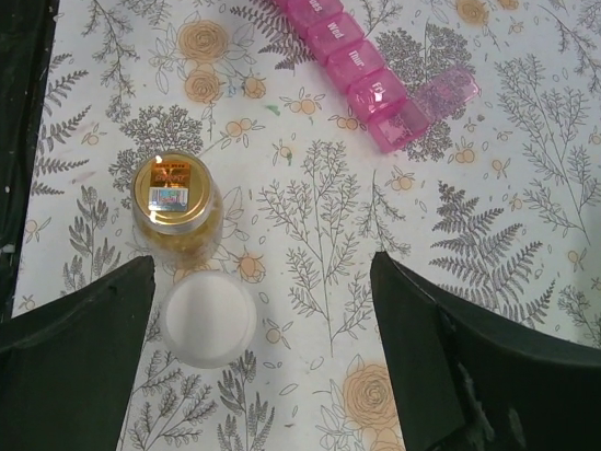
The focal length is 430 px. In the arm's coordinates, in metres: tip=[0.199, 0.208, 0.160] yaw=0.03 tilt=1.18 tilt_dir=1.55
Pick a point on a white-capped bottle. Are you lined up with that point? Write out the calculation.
White-capped bottle: pixel (207, 319)
Spot straight below the gripper: (248, 289)
Offset right in the picture ~ -0.018 m
Offset up in the picture ~ -0.014 m
Picture right, in the arm's axes = (cos(yaw), sin(yaw)) = (cos(0.03), sin(0.03)) = (1.000, 0.030)
Picture up, in the arm's axes = (-sin(yaw), cos(yaw)) = (-0.030, 1.000)
Move = offset right * picture right + offset up * picture up = -0.018 * (1.000, 0.030) + (-0.014) * (-0.030, 1.000) = (-0.018, -0.015) m
New position = tip + move = (0.199, 0.208) + (-0.018, -0.015) = (0.181, 0.193) m
Length of the move = sqrt((-0.018)**2 + (-0.015)**2) = 0.023 m
Lined up (within 0.02 m)? 0.023 >= 0.02, so no
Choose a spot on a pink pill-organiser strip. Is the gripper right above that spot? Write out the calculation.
Pink pill-organiser strip: pixel (337, 43)
Spot straight below the gripper: (248, 289)
Offset right in the picture ~ 0.069 m
Offset up in the picture ~ 0.193 m
Picture right, in the arm's axes = (cos(yaw), sin(yaw)) = (cos(0.03), sin(0.03)) = (1.000, 0.030)
Picture up, in the arm's axes = (-sin(yaw), cos(yaw)) = (-0.030, 1.000)
Move = offset right * picture right + offset up * picture up = 0.069 * (1.000, 0.030) + 0.193 * (-0.030, 1.000) = (0.063, 0.195) m
New position = tip + move = (0.199, 0.208) + (0.063, 0.195) = (0.262, 0.403) m
Length of the move = sqrt(0.063**2 + 0.195**2) = 0.205 m
Lined up (within 0.02 m)? 0.205 >= 0.02, so no
